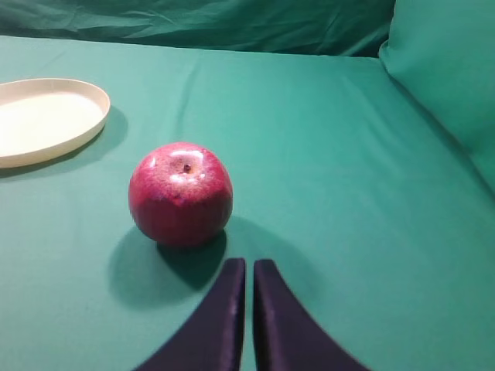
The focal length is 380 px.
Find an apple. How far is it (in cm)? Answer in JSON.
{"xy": [180, 193], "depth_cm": 26.4}
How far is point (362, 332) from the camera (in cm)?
25.6
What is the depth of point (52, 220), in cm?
32.9
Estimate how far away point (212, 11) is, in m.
0.67
